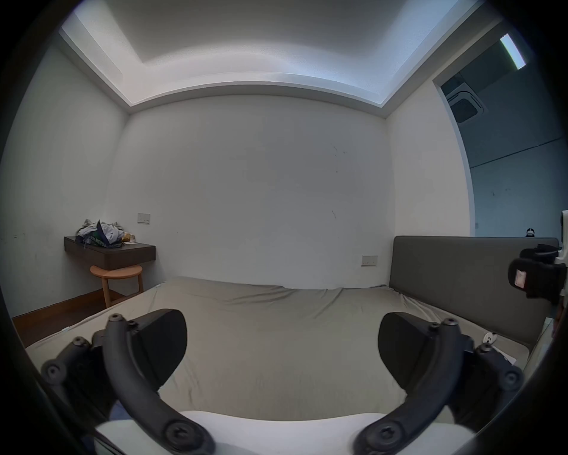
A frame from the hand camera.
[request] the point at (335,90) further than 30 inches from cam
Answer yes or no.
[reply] yes
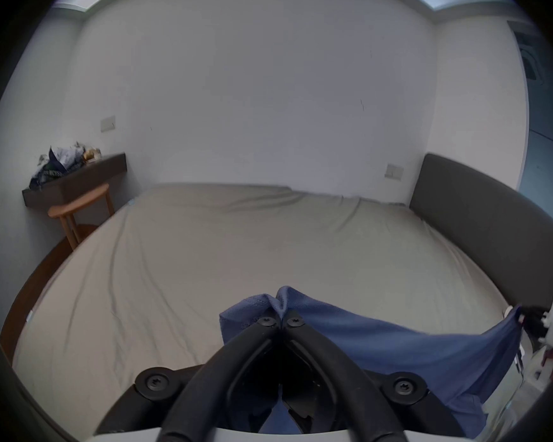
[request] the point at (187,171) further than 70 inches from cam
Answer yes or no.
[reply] no
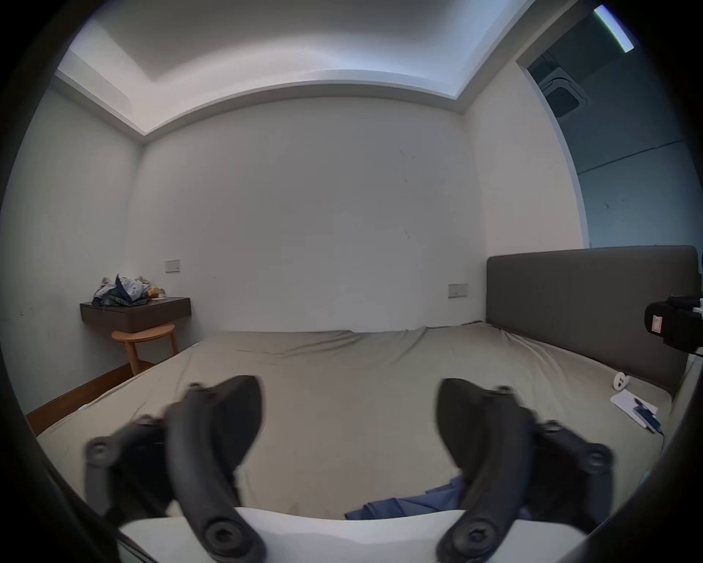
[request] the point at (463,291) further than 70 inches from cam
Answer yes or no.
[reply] no
